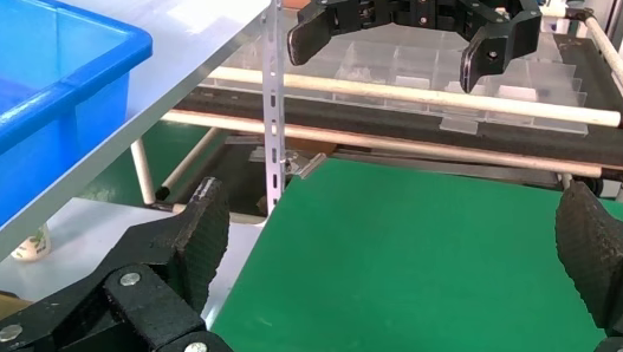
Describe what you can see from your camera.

Black gripper fingers reach in from the bottom corners over a flat, empty green surface, with another black gripper at the top. On the left, a blue plastic bin sits on a light-coloured shelf held by a perforated metal post. Behind the green surface are pale horizontal rails and clear plastic containers.

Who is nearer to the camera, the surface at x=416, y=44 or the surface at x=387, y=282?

the surface at x=387, y=282

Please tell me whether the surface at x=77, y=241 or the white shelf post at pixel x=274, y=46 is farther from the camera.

the surface at x=77, y=241

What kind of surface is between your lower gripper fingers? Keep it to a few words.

A flat green surface

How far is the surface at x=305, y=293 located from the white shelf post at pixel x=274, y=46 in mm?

approximately 303 mm

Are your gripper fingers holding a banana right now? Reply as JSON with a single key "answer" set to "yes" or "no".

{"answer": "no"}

